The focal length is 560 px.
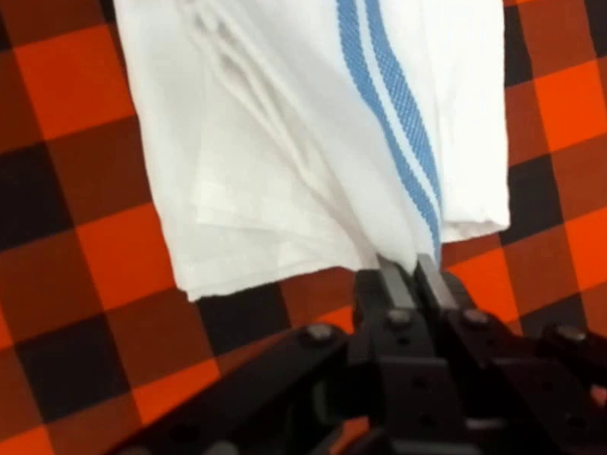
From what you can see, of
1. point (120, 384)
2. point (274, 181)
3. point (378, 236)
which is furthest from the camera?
point (120, 384)

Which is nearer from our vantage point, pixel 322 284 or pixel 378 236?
pixel 378 236

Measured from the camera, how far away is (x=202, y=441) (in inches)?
3.49

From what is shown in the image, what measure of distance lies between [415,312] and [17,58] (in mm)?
204

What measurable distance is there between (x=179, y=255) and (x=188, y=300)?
2.6 cm

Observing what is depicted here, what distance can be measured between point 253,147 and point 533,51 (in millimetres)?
165

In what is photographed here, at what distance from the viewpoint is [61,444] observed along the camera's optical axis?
255 millimetres

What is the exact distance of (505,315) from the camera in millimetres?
304

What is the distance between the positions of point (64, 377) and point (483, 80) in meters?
0.229

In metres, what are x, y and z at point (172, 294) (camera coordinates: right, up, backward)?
(-0.061, -0.032, -0.260)

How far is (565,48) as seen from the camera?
0.982 feet

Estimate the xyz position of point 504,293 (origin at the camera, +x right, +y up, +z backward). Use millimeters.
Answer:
(109, -36, -303)

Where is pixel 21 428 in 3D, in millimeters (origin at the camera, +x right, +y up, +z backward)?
(-127, -91, -250)

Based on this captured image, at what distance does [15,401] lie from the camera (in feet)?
0.815

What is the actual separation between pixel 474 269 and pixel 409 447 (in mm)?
228

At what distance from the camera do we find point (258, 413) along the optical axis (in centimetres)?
9.5

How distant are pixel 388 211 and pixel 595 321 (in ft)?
0.708

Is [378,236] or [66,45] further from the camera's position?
[66,45]

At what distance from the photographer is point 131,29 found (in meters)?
0.235

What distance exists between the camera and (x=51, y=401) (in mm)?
252

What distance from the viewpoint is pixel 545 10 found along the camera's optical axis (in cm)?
29.5

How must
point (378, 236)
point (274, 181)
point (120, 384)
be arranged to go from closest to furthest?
point (378, 236) → point (274, 181) → point (120, 384)

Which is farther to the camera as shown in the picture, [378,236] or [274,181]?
[274,181]
